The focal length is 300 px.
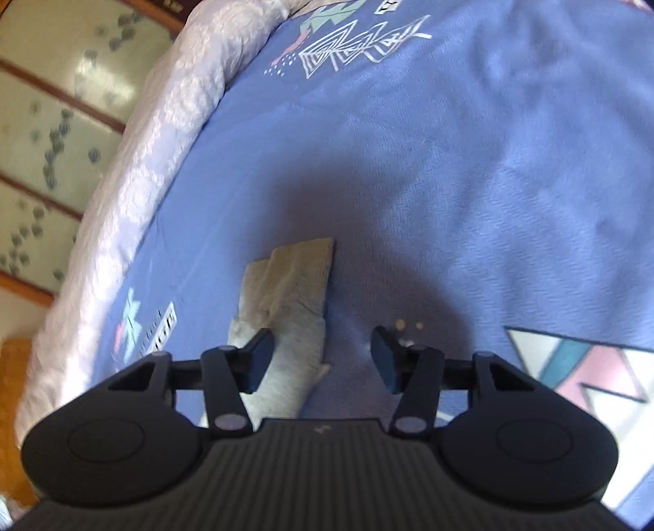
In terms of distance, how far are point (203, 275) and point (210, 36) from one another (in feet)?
1.625

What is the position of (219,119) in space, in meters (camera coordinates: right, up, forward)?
(-0.192, 0.271, 0.505)

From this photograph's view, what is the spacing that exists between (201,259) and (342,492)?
34.6 centimetres

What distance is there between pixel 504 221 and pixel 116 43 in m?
2.183

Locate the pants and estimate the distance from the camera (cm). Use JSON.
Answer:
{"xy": [294, 294], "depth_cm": 18.8}

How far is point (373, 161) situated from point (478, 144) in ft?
0.269

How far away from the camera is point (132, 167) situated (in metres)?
0.530

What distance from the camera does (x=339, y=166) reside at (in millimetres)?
242

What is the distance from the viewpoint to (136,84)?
142.4 centimetres

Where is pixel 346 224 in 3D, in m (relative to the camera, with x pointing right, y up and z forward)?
(0.017, 0.027, 0.216)

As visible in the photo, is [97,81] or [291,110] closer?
[291,110]

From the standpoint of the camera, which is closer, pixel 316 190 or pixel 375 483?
pixel 375 483

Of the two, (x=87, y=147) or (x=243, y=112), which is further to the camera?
(x=87, y=147)

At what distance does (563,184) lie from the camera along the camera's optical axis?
0.397 feet

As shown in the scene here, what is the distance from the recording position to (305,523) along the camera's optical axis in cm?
3.2

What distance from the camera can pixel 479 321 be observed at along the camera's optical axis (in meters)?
0.135

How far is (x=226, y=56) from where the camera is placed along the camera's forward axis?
487 mm

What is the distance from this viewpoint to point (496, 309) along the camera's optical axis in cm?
13.1
